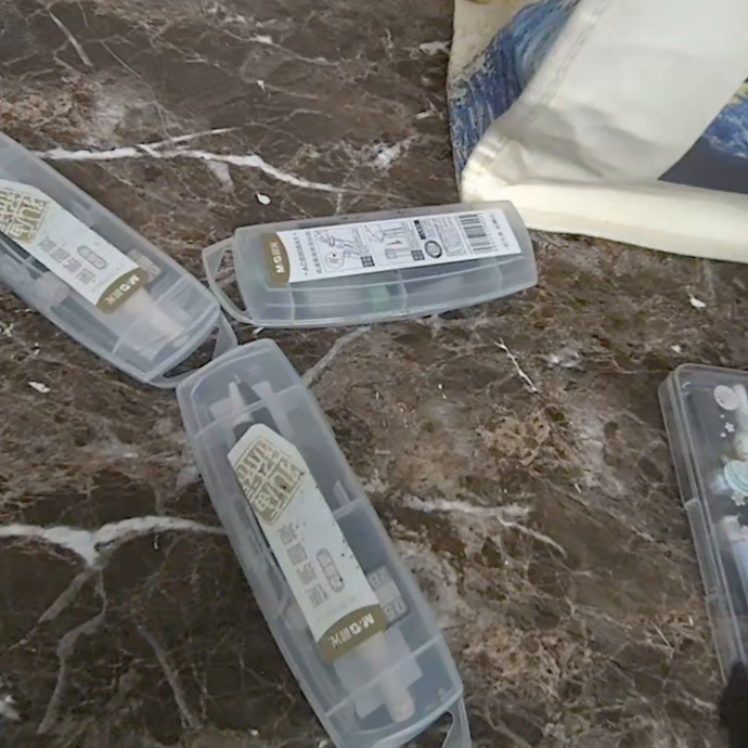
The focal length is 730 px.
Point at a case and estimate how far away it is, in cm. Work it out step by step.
Location: (359, 639)
Edge pixels: (259, 603), (387, 535)
Apparent span = sqrt((387 - 259)^2 + (603 - 535)^2) = 145 px
Real span: about 4.5 cm
Distance from the camera = focal length * real span / apparent span = 730 * 4.5 / 145 = 22.7 cm
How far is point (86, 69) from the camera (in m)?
0.348
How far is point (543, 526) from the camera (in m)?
0.266
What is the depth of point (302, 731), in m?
0.217
